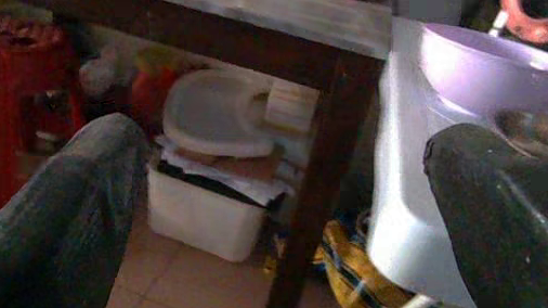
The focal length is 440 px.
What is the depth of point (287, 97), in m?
1.178
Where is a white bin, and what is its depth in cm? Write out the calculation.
Pixel: (221, 225)
Edge pixels: (149, 198), (257, 238)
Size in pixels = √((257 − 149)² + (238 − 198)²) = 115 px
True size ≈ 28.9 cm
Distance = focal length × true size / size in pixels = 440 × 28.9 / 115 = 110.6 cm
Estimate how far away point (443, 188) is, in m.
0.094
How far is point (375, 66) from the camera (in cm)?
62.5
